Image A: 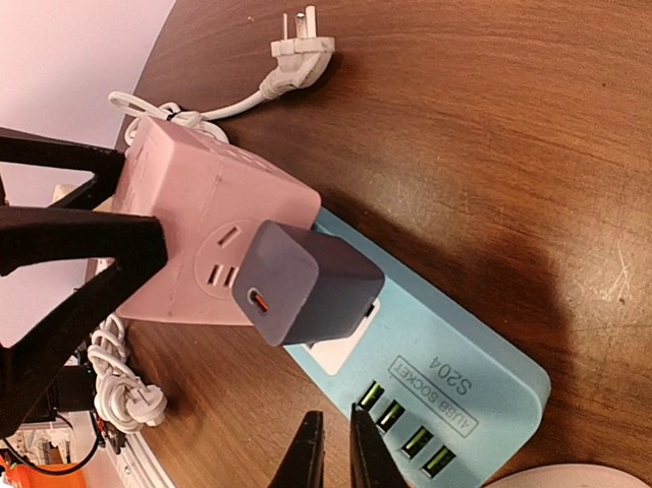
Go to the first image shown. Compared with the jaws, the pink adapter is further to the left in the image.
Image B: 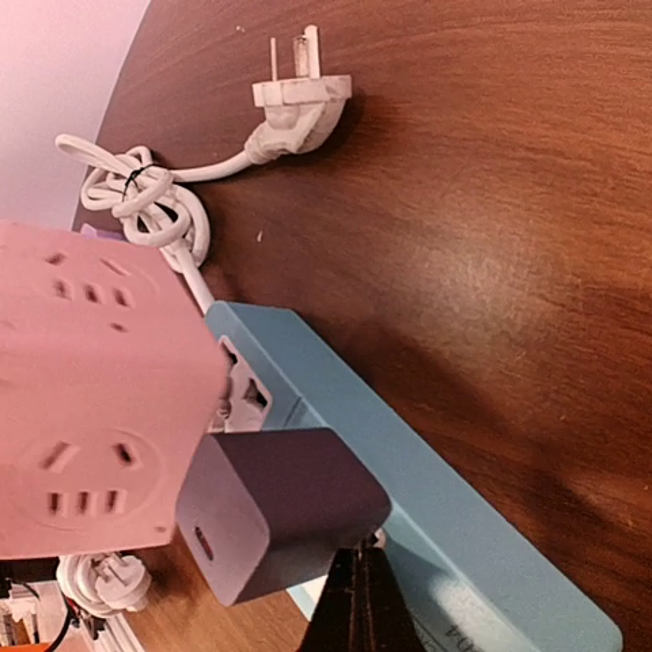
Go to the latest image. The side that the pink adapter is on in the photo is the left.
